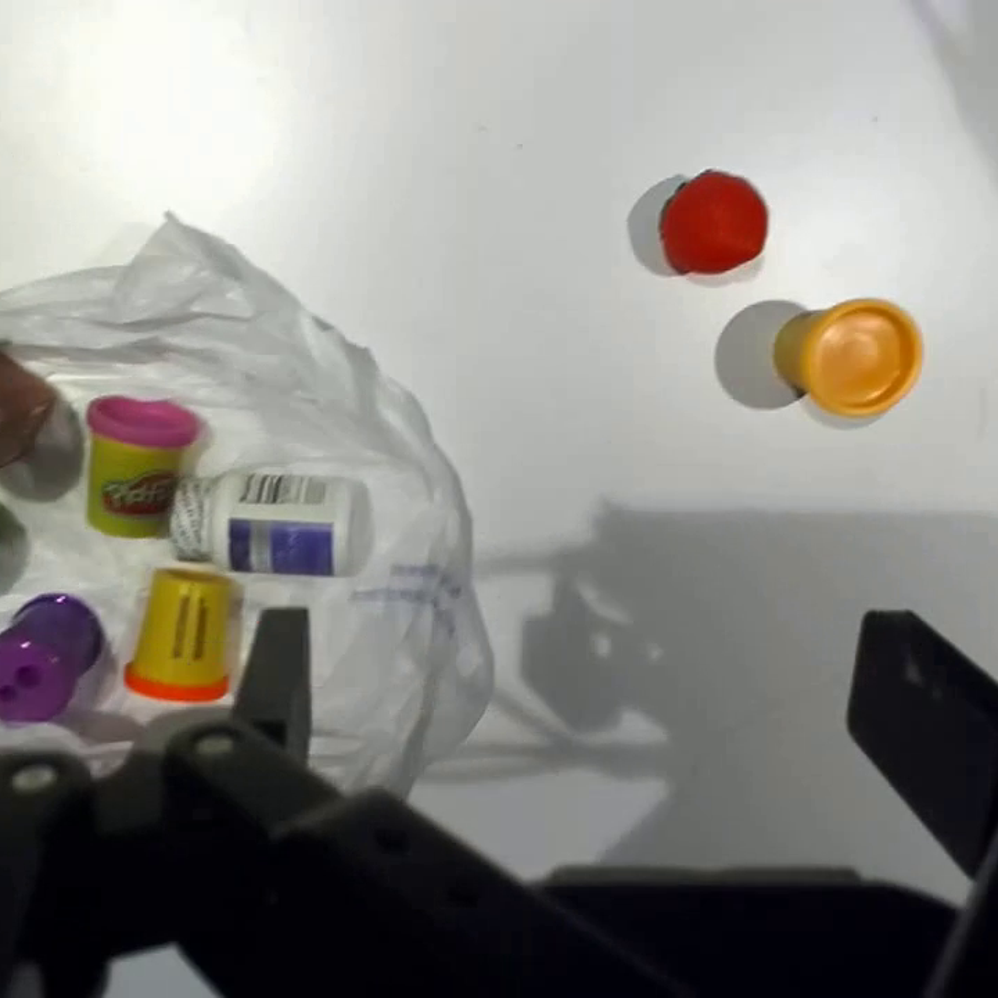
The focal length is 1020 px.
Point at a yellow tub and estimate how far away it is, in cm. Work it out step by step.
Pixel: (183, 632)
Opposite edges: (173, 701), (199, 568)
Apparent span = sqrt((199 - 173)**2 + (701 - 568)**2) = 136 px
Real span ~ 6.4 cm
Distance from the camera = focal length * real span / apparent span = 1020 * 6.4 / 136 = 48.0 cm
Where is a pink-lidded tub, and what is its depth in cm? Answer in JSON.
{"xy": [140, 478], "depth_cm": 46.3}
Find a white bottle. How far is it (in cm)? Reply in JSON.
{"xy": [287, 524], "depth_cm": 45.5}
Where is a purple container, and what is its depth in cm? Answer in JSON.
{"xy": [42, 663], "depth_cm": 46.4}
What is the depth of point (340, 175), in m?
0.47
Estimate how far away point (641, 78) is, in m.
0.46
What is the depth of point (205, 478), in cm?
47.3
